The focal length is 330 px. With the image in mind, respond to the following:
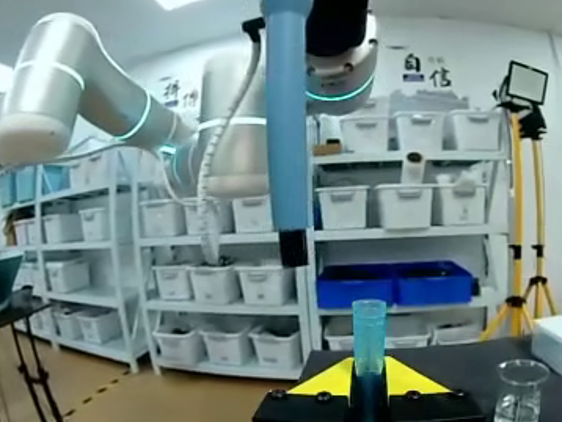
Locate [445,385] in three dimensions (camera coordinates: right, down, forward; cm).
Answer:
(24.2, 27.2, 41.5)

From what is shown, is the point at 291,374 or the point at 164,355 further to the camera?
the point at 164,355

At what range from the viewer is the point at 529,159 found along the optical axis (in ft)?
6.100

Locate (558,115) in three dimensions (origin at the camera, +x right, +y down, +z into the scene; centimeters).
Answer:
(205.8, -82.8, 182.3)

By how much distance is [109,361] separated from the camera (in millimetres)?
2314

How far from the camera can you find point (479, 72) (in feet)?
6.636

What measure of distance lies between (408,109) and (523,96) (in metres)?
0.915

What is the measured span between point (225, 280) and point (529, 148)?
7.450 ft

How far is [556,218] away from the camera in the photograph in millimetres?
1813

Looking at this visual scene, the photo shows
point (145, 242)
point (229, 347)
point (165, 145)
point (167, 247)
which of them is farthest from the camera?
point (167, 247)

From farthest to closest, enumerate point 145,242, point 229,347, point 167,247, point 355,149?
point 167,247 → point 145,242 → point 229,347 → point 355,149

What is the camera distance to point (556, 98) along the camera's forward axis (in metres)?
1.827

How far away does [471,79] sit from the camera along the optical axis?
6.692ft

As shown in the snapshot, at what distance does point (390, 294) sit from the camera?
162.3cm

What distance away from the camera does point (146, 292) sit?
2.381m

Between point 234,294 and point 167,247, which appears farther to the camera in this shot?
point 167,247

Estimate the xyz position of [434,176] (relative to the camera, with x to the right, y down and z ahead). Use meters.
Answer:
(0.814, -0.200, 1.648)

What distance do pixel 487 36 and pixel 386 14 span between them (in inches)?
32.58

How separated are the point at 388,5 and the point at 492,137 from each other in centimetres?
133.3

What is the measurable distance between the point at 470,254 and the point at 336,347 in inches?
44.95

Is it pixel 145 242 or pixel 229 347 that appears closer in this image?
pixel 229 347

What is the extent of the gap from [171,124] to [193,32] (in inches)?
93.04

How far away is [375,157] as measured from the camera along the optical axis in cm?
171.5
